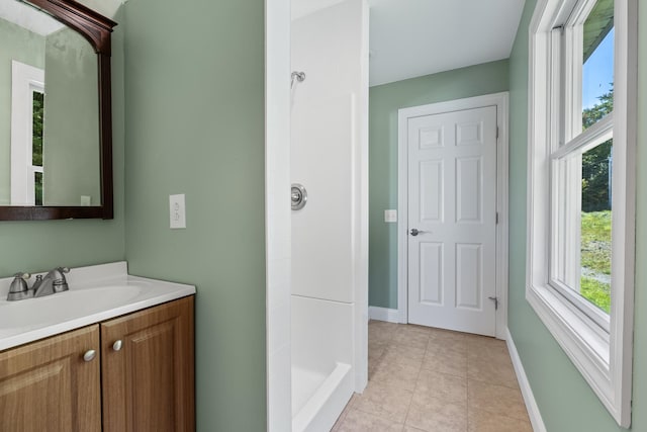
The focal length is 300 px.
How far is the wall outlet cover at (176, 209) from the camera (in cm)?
116.3
